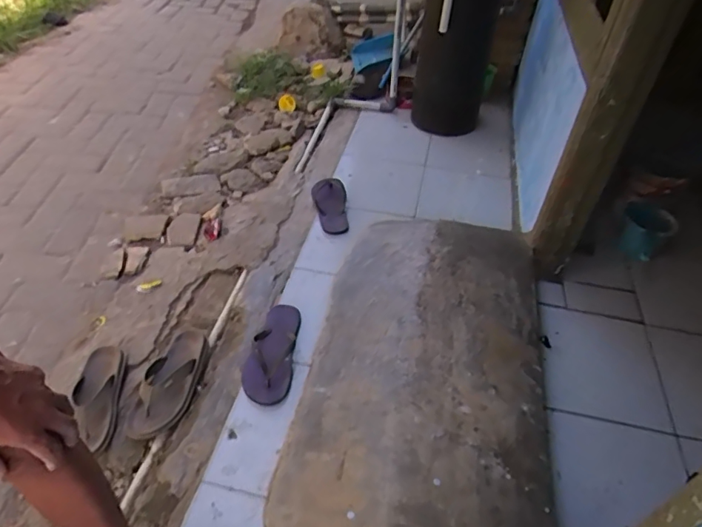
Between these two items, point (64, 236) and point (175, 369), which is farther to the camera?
point (64, 236)

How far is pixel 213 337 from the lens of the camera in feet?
3.967

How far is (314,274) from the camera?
1332 millimetres

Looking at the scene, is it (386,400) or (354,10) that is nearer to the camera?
(386,400)

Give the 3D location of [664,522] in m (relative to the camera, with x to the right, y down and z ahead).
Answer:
(0.343, 0.283, 0.544)

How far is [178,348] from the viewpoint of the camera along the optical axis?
115.3 centimetres

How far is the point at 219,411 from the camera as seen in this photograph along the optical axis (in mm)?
1054

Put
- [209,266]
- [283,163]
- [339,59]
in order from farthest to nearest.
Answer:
[339,59] → [283,163] → [209,266]

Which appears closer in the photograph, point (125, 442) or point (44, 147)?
point (125, 442)

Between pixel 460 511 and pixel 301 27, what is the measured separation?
92.95 inches

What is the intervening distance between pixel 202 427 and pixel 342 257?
21.86 inches

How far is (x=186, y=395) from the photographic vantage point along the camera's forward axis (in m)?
1.086

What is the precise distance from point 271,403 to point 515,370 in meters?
0.508

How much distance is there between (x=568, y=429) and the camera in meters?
1.064

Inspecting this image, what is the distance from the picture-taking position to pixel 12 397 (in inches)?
18.13

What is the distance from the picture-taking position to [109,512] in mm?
659

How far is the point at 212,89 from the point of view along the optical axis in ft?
7.447

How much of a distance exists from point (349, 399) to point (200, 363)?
36.5cm

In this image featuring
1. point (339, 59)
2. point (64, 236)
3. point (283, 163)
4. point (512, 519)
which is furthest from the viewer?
point (339, 59)

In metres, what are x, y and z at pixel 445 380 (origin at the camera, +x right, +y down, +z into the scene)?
(0.190, 0.234, 0.999)

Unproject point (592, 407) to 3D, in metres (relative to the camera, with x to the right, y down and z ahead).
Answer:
(0.530, 0.316, 1.090)

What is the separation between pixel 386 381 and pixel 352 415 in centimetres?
10.4

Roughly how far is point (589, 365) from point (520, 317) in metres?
0.212
